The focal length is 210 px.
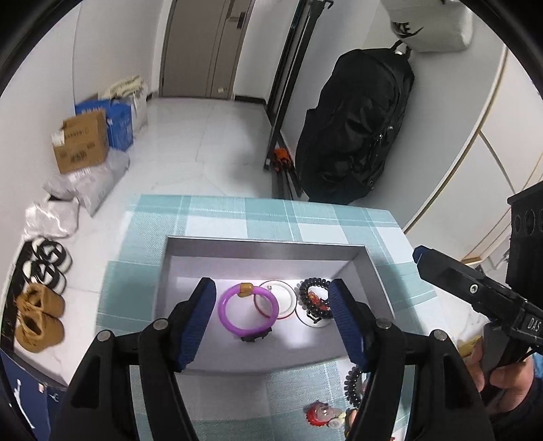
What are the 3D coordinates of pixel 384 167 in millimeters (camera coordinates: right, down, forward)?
(298, -168, 471)

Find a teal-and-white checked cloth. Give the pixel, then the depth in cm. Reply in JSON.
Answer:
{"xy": [217, 210], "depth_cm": 26.2}

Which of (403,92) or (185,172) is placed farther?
(185,172)

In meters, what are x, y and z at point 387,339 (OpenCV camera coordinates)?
(0.044, 0.040, 0.062)

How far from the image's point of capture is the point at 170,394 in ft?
0.132

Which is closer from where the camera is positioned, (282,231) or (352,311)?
(352,311)

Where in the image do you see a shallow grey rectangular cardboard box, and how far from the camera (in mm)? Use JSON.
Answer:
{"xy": [268, 246], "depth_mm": 171}

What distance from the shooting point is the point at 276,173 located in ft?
3.601

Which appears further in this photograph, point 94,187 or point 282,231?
point 94,187

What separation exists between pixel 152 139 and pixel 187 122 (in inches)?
15.10

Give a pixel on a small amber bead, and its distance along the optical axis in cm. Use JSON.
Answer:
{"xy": [245, 290], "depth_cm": 18.2}

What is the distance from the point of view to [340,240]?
28.1 cm

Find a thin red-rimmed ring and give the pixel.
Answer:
(285, 300)

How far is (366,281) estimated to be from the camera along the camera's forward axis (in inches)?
7.24

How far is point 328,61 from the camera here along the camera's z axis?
2.252 feet

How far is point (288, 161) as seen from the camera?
3.544 ft

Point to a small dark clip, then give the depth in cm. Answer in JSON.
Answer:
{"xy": [255, 337], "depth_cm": 15.9}

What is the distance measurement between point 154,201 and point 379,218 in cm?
36.3

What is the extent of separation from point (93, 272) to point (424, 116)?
1055 millimetres

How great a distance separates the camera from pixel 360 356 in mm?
63

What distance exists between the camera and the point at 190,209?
0.829 feet

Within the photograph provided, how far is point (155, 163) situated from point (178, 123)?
0.595m
